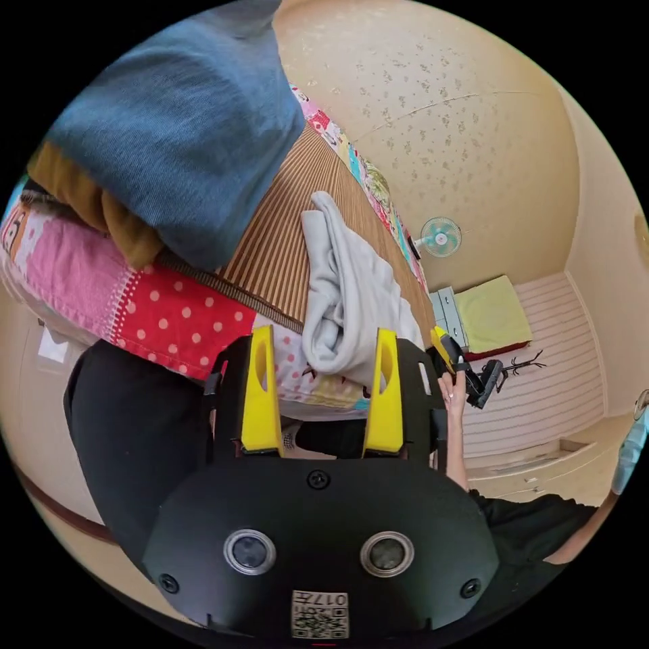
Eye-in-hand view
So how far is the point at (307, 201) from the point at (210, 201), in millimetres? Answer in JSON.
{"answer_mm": 310}
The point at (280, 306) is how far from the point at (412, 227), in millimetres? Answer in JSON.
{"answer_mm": 2095}
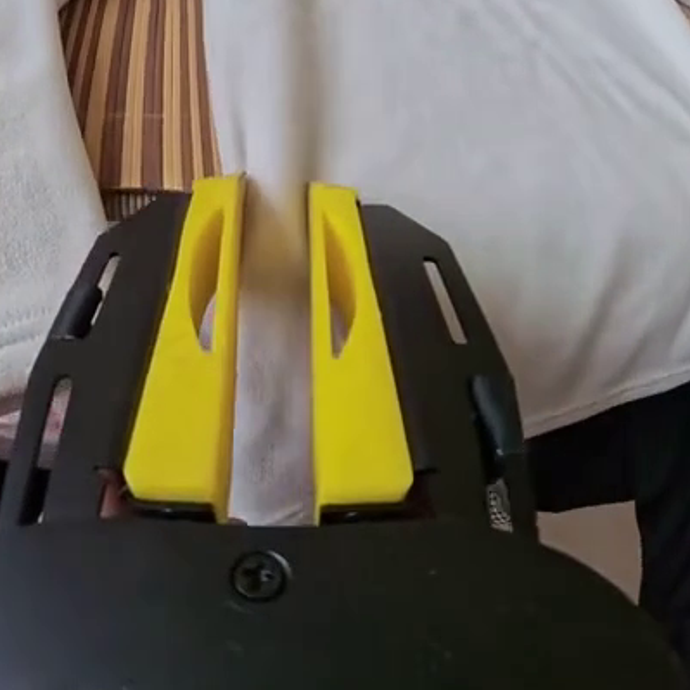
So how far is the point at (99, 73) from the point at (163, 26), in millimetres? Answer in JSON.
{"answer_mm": 47}
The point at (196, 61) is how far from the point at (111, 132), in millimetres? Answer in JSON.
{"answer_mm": 60}
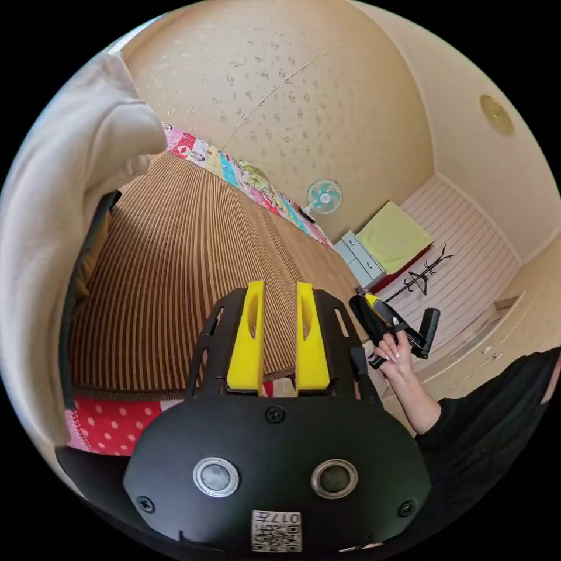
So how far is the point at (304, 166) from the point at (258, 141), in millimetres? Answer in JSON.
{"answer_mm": 587}
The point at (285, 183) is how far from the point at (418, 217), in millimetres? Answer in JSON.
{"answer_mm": 2403}
